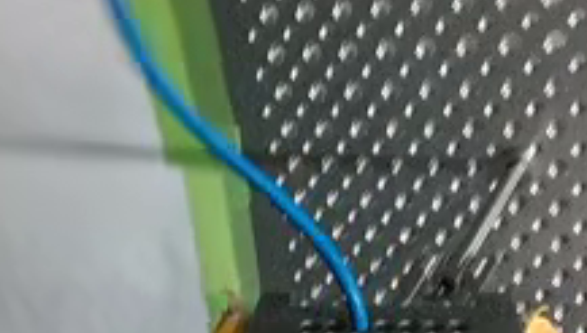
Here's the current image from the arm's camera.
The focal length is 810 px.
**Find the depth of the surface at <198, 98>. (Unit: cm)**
45 centimetres

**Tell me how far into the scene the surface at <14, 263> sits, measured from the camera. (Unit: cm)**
58 centimetres

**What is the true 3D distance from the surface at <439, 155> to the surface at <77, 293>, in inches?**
11 inches

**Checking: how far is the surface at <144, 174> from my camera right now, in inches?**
19 inches

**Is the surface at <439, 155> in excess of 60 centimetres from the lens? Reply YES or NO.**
NO

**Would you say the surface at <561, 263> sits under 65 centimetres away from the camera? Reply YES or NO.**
YES

